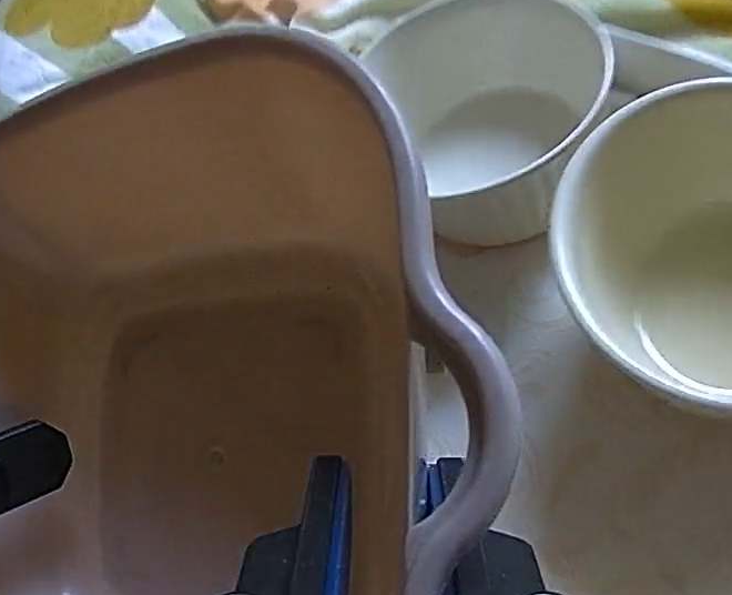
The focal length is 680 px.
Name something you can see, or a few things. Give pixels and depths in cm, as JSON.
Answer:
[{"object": "dish", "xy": [204, 350], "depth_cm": 16.7}, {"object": "white ribbed bowl", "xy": [492, 128], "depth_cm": 29.2}]

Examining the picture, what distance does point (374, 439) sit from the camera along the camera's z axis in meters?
0.139

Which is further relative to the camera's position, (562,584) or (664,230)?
(664,230)

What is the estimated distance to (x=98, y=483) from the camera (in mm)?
169

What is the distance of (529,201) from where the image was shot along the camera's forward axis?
235 millimetres

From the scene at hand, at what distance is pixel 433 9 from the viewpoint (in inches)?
10.43

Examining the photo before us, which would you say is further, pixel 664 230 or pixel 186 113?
pixel 664 230

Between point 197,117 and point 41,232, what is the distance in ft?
0.210

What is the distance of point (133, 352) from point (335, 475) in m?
0.094

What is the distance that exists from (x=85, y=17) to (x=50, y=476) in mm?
795

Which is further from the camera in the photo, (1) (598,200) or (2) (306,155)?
(1) (598,200)

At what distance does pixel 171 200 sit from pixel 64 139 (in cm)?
2.9

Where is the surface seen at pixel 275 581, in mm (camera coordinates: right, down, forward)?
(-12, 37, 83)

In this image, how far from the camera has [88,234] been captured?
0.547ft

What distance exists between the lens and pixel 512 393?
0.258 feet

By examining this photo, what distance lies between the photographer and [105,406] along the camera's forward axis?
0.175m

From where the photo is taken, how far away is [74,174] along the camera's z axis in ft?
0.496

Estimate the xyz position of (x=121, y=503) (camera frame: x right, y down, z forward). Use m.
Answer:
(-0.064, 0.054, 0.165)
